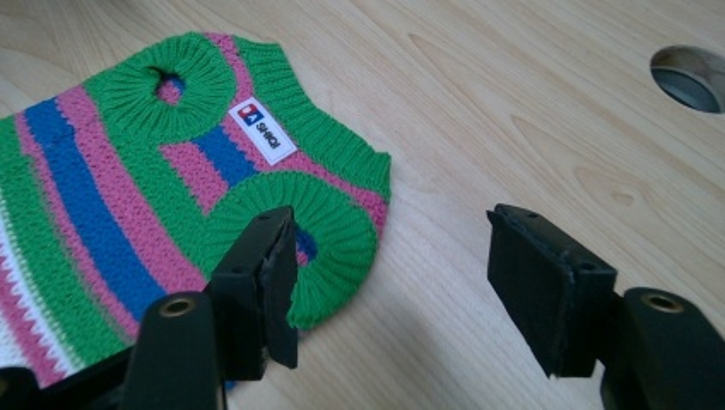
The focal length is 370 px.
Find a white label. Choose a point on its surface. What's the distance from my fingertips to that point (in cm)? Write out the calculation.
Where the fingertips would meet: at (391, 226), depth ≈ 11.2 cm
White label: at (250, 115), depth ≈ 17.6 cm
Forward = object depth − fingertip depth = 17.6 − 11.2 = 6.4 cm
Right of the fingertips ≈ -6.2 cm
Down from the fingertips ≈ -4.9 cm
Total distance = √(forward² + right² + down²) = √(6.4² + (-6.2)² + (-4.9)²) = 10.2 cm
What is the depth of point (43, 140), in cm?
16.7
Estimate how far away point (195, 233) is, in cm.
15.0
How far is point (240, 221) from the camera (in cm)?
15.2
